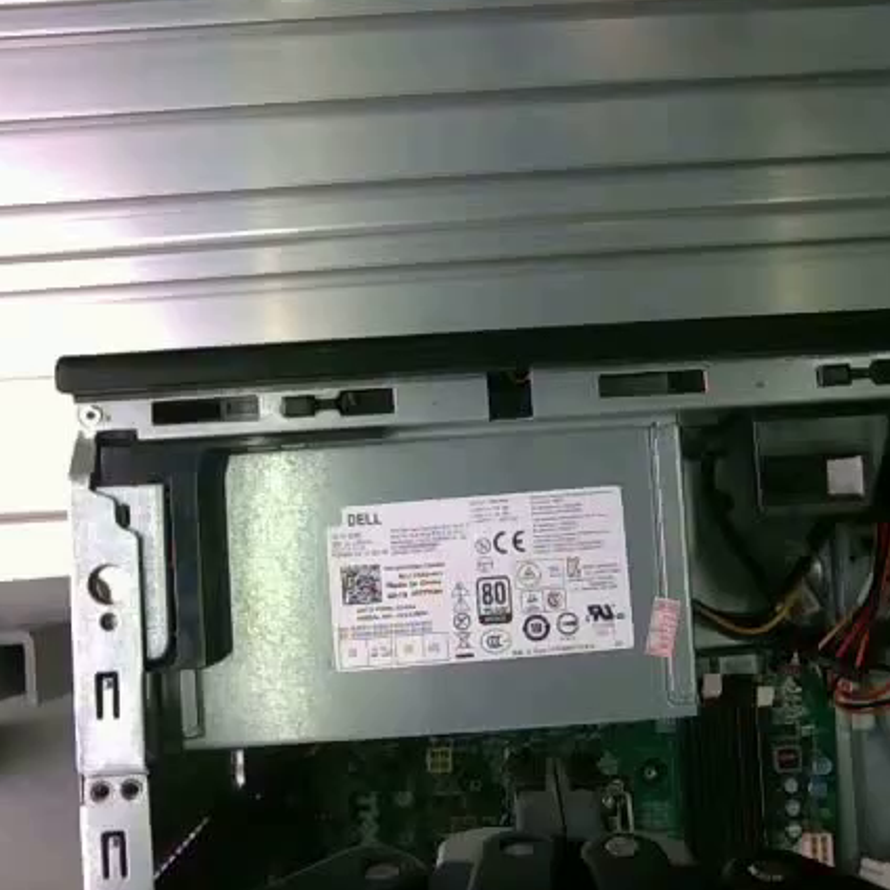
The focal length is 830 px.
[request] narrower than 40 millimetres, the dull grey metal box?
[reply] Nope.
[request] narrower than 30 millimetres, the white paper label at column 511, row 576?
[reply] Nope.
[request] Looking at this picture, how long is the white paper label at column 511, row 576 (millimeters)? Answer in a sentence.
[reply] It's 77 millimetres long.
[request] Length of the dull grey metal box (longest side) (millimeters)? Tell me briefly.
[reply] Somewhere around 118 millimetres.
